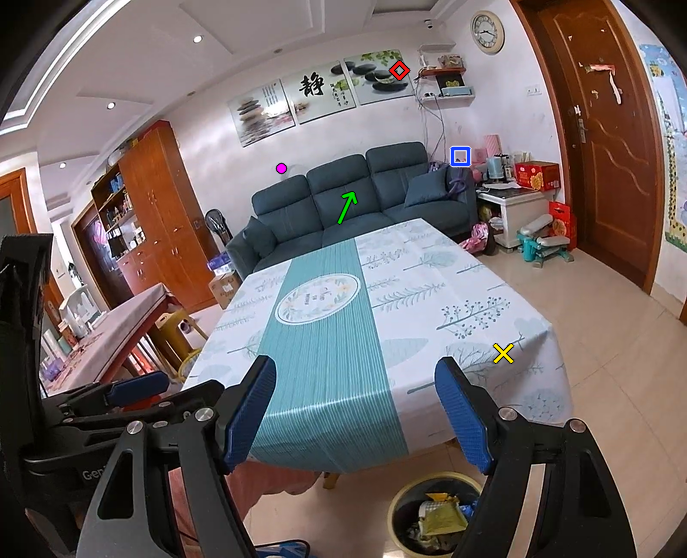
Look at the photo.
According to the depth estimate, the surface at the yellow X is 0.3 m from the camera.
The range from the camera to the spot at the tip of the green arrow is 2.4 m.
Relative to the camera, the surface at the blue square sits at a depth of 2.5 m.
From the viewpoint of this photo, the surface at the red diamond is 2.0 m away.
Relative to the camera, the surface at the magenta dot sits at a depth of 2.5 m.
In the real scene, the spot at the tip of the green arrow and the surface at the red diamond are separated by 1.6 m, point to point.
